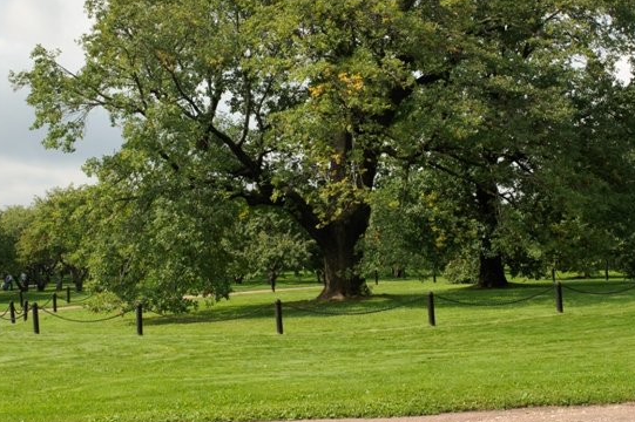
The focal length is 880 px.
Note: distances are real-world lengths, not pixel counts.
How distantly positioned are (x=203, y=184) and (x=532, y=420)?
2030 centimetres

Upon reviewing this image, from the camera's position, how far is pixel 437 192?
35896 millimetres

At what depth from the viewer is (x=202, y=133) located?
3000cm

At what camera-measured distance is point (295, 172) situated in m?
31.5

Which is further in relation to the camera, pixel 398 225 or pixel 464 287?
pixel 464 287

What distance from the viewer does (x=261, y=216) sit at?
38.1m

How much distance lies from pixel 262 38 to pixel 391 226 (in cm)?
796

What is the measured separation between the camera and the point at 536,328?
73.0ft

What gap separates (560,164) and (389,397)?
57.9 feet

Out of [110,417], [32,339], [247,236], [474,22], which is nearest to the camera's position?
[110,417]

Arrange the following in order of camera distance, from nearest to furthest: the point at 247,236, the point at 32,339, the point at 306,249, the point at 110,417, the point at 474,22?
the point at 110,417 < the point at 32,339 < the point at 474,22 < the point at 247,236 < the point at 306,249

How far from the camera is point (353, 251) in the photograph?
33.3 metres

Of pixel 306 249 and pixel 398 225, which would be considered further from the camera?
pixel 306 249

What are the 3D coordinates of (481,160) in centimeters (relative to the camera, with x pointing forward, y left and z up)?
(3196, -587, 185)

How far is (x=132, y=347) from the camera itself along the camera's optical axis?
22.0 m

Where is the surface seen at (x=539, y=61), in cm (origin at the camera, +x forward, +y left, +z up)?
(2798, -697, 473)

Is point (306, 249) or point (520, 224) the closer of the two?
point (520, 224)

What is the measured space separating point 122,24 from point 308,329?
1344cm

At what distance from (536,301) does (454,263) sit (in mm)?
16092

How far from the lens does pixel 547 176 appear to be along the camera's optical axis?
28586 mm

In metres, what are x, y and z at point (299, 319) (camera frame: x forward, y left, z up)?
(27.89, 0.57, -3.37)

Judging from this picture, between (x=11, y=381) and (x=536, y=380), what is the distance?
9.75 metres

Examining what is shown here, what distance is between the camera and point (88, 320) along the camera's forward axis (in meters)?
31.6
